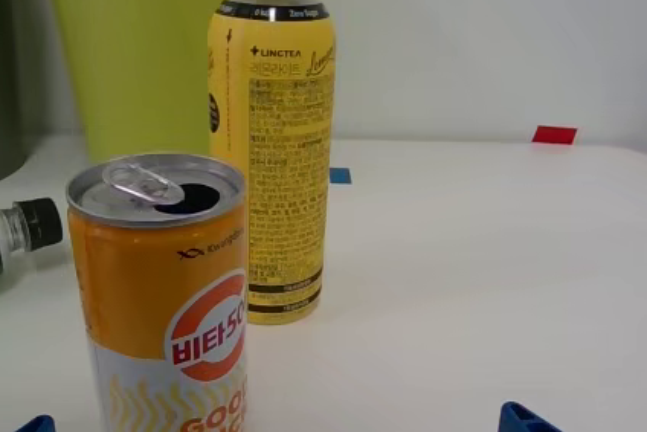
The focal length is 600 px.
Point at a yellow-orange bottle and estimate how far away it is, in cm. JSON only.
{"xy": [272, 60], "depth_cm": 26.7}
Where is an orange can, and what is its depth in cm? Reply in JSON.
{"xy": [159, 267], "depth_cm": 16.1}
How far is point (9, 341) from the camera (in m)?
0.323
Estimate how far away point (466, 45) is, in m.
0.589
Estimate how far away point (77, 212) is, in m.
0.162
